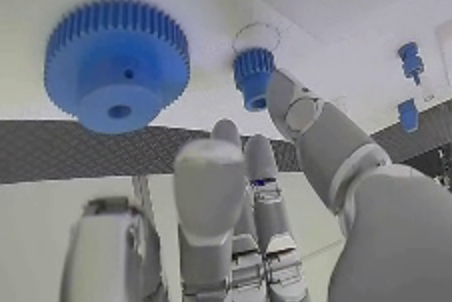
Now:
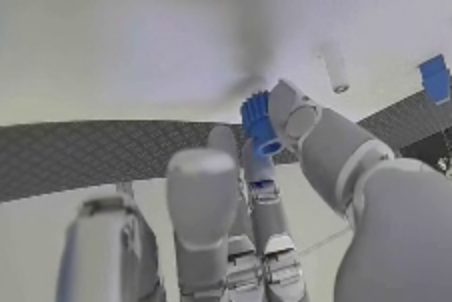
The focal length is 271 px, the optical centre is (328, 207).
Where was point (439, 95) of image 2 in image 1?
[410, 125]
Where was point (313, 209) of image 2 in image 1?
[311, 218]
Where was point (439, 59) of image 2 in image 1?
[410, 101]
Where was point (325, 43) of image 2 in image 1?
[334, 98]
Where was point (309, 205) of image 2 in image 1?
[308, 214]
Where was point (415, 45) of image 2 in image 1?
[390, 95]
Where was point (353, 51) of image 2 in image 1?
[350, 100]
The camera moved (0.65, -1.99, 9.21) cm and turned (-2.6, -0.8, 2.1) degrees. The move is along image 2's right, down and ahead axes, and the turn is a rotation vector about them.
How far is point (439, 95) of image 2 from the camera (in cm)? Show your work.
In image 1: (410, 125)
Lens distortion: too large to triangulate
Depth: about 17.4 cm
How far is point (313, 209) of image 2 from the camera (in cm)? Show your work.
In image 1: (311, 218)
Lens distortion: small
With the camera's turn undone = (311, 218) rotated by (2.6, 0.8, -2.1) degrees = (315, 206)
Shift in y = 206 - 209 = -3 px, too small to triangulate
Depth: about 124.4 cm
